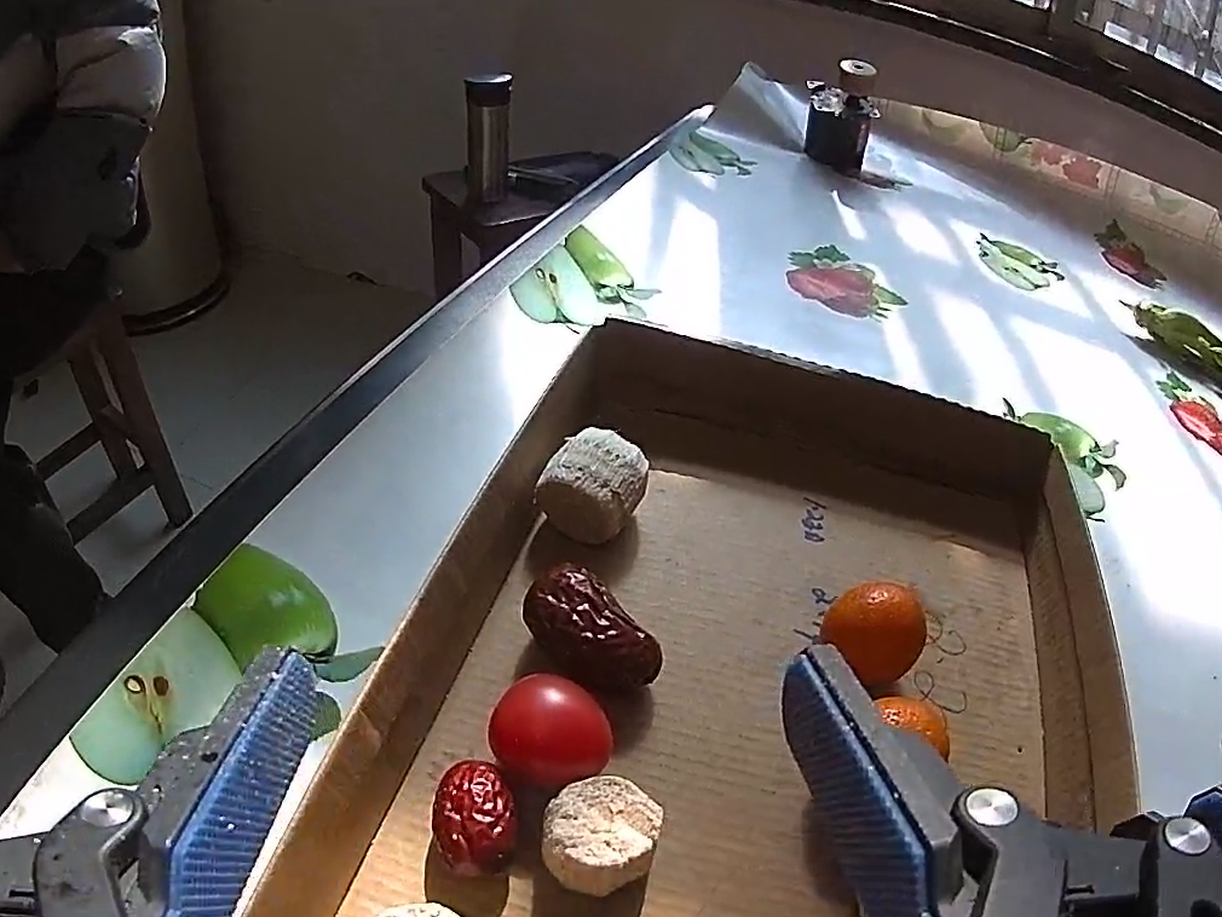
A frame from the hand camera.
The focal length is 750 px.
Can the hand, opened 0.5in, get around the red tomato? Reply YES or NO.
NO

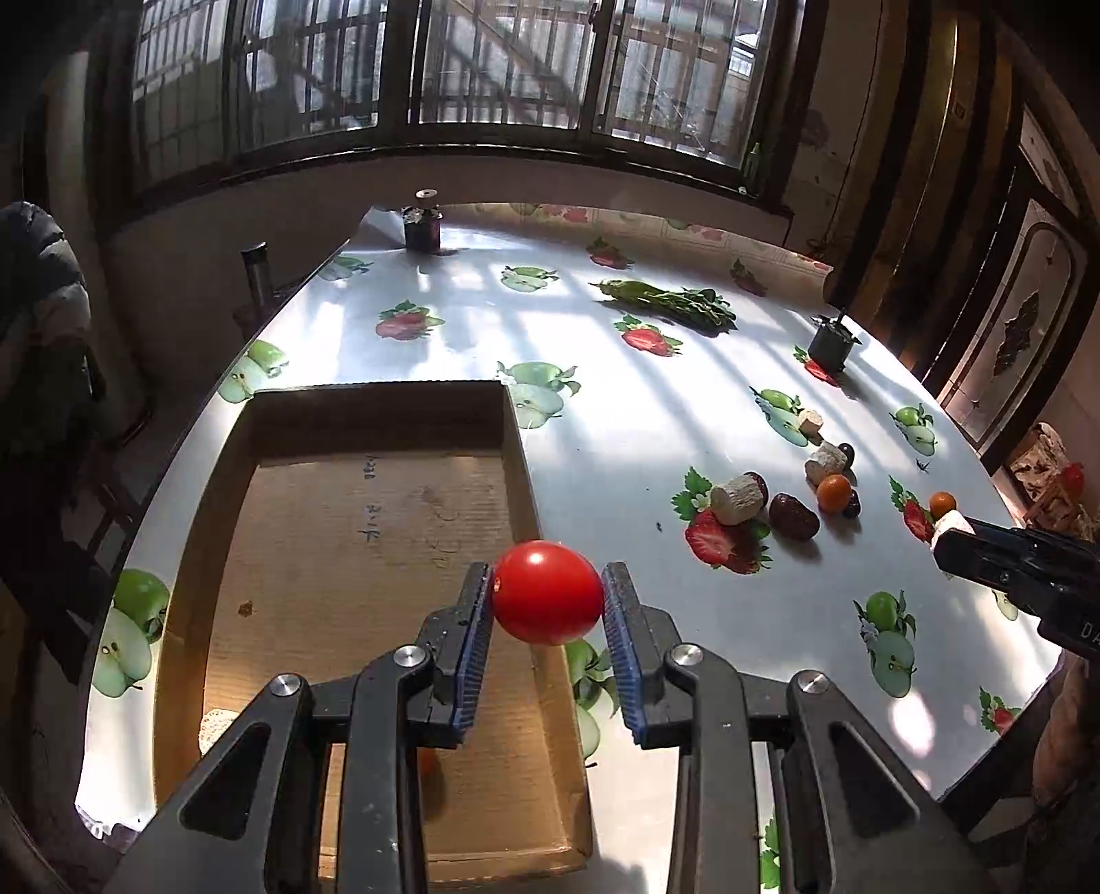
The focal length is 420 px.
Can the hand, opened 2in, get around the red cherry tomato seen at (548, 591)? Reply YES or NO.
YES

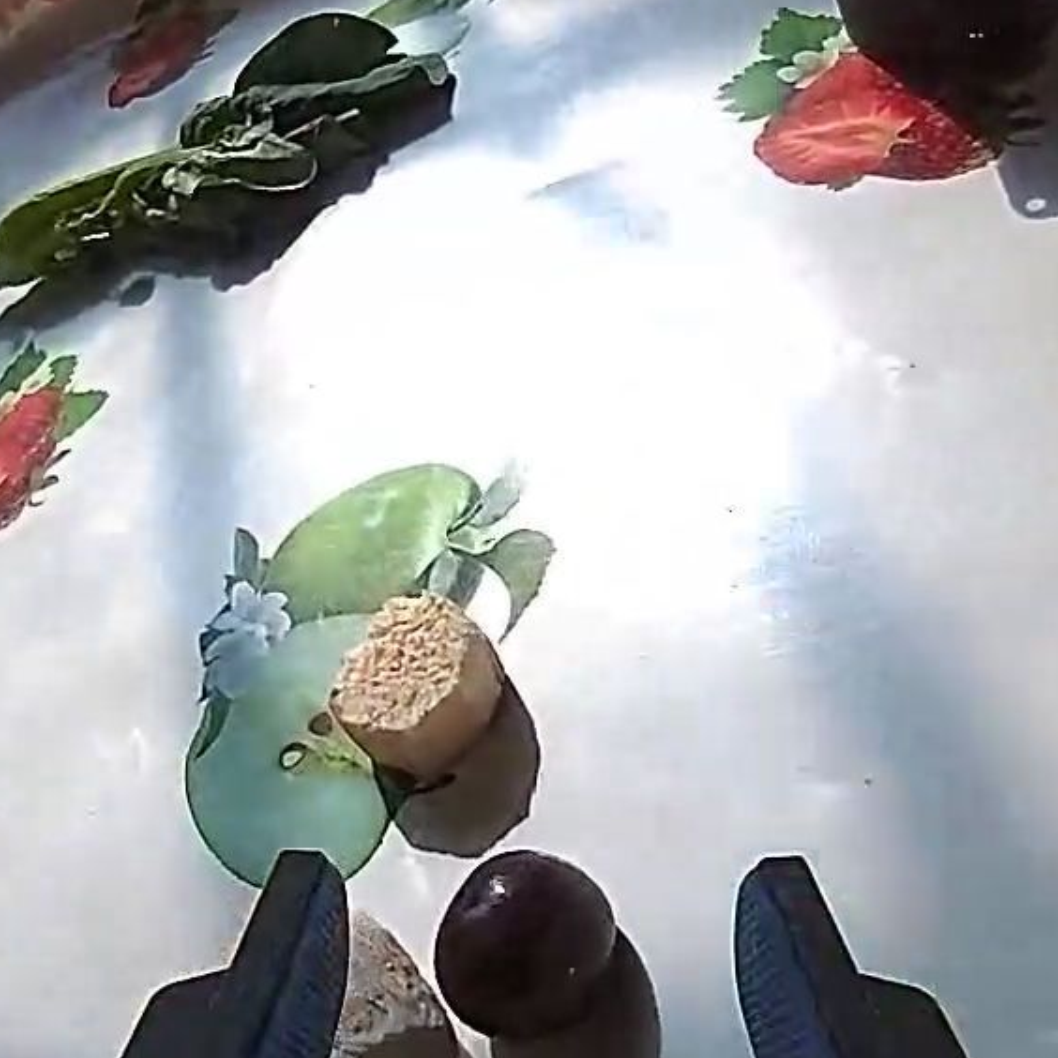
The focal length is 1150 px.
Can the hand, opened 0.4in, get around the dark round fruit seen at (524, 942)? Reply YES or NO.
NO

